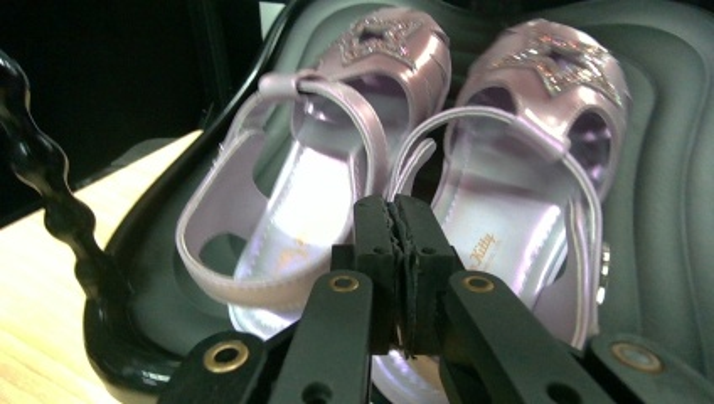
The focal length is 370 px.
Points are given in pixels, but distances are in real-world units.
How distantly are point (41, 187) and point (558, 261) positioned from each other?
189mm

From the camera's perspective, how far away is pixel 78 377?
244 millimetres

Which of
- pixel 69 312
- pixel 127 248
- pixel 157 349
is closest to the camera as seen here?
pixel 157 349

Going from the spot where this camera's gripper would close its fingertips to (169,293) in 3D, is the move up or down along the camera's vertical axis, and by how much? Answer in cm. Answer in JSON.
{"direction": "down", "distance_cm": 3.7}

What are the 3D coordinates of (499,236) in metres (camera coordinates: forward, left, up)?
(0.135, -0.053, -0.013)

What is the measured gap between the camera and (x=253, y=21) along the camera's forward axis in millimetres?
1329

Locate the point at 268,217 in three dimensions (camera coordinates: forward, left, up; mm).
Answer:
(172, 41, -8)

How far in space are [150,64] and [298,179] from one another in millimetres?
1342

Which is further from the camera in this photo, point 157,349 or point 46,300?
point 46,300

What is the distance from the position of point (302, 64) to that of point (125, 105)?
4.017 ft

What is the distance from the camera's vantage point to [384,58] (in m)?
0.154

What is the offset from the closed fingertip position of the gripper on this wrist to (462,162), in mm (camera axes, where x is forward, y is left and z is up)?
(43, -36, 23)

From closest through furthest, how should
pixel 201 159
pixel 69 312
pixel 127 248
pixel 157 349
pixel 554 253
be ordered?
pixel 554 253 → pixel 157 349 → pixel 127 248 → pixel 201 159 → pixel 69 312

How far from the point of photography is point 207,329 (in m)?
0.161

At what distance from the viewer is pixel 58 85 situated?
1032 millimetres

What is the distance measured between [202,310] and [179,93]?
4.606 ft

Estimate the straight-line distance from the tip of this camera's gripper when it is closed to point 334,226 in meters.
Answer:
0.055

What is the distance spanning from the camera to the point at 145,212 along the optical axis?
0.186 m

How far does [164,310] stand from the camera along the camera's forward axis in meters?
0.169

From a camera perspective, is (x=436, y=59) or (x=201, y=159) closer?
(x=436, y=59)

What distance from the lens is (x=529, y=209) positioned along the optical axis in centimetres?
13.6

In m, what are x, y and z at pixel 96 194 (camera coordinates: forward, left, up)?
(0.415, 0.296, 0.008)

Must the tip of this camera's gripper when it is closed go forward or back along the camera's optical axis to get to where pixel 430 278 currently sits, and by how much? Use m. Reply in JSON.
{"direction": "back", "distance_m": 0.030}

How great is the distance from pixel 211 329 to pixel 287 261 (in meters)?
0.045

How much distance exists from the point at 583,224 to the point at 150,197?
0.196 metres

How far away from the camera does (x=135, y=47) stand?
3.910 ft

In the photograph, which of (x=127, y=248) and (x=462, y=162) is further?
(x=127, y=248)
